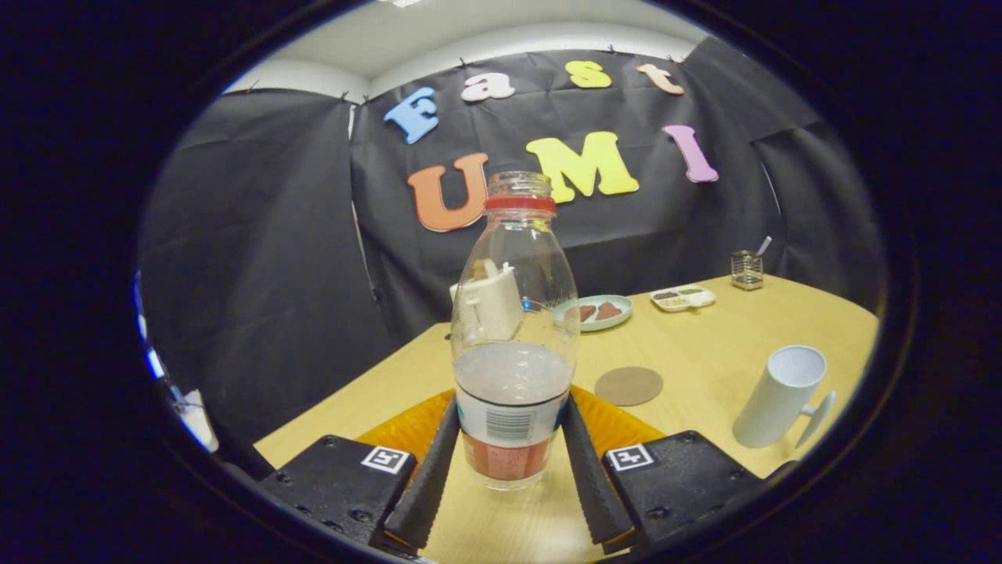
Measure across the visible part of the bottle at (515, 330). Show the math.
Real size ~ 5.7 cm
Endpoints: (452, 330), (579, 330)
Size in pixels = 579 - 452 = 127 px
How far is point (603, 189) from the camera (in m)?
0.771
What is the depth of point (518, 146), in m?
0.807
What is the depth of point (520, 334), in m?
0.101
